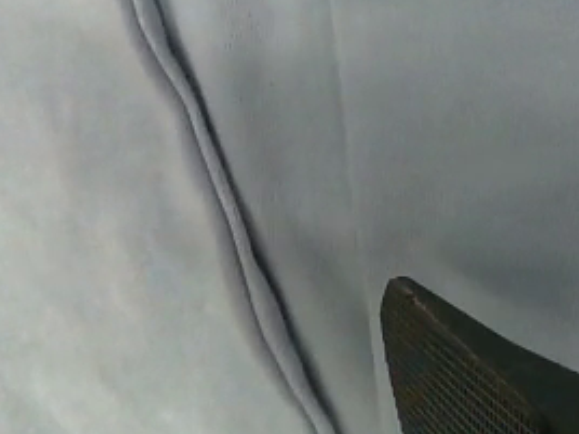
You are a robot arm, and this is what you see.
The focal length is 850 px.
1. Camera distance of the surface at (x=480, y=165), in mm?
151
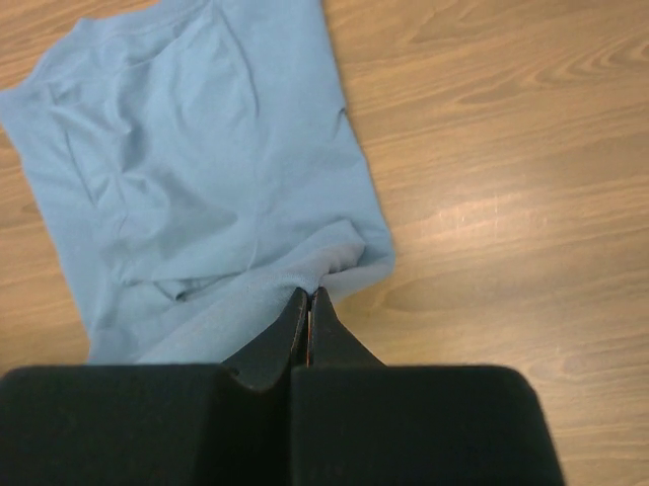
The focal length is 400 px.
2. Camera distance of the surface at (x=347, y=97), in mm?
323
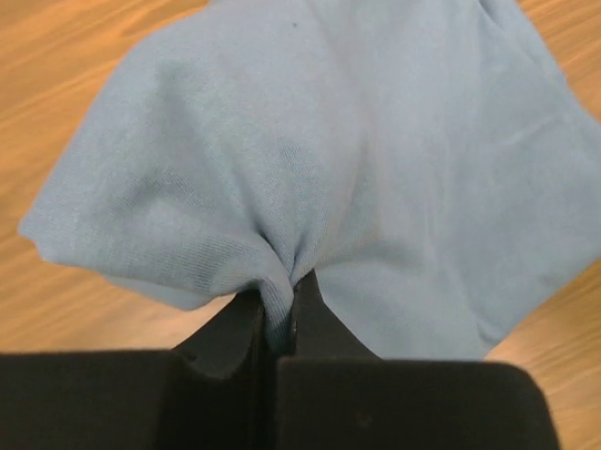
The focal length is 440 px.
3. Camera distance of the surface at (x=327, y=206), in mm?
132
